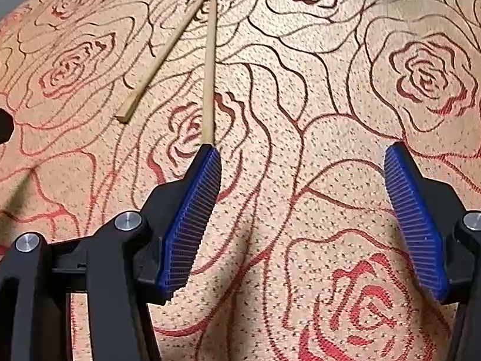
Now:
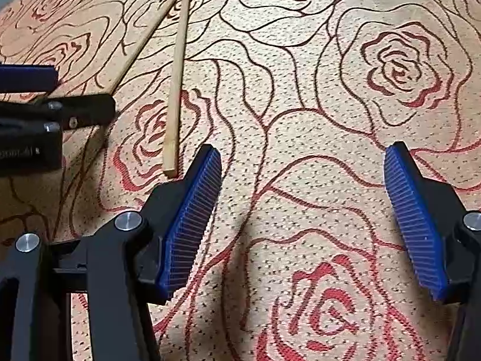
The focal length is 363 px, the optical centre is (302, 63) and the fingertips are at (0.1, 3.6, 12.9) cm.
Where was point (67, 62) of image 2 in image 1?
[92, 61]
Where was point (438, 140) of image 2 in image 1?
[465, 146]
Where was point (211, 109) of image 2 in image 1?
[246, 112]
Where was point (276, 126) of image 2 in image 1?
[311, 130]
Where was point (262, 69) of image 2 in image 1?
[295, 74]
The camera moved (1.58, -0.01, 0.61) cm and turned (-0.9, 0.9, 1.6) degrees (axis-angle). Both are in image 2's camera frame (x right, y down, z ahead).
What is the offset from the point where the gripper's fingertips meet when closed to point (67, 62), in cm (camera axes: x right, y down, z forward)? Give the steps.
In image 1: (92, 61)
Lens distortion: too large to triangulate
Depth by eye: about 23.7 cm
Right of the camera: about -18.2 cm
Down from the camera: about 0.0 cm
Offset = (right, down, depth) - fingertips = (-18.2, 0.0, 23.7) - (0.1, 3.6, 12.9) = (-18.3, -3.6, 10.8) cm
Would the fingertips close on that exact spot? no
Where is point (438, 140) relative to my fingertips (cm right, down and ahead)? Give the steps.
In image 1: (465, 146)
Lens distortion: too large to triangulate
Depth by eye: about 16.4 cm
Right of the camera: about 6.6 cm
Down from the camera: about 3.8 cm
Offset = (right, down, depth) - fingertips = (6.6, 3.8, 16.4) - (0.1, 3.6, 12.9) = (6.5, 0.2, 3.5) cm
Would the fingertips close on that exact spot? no
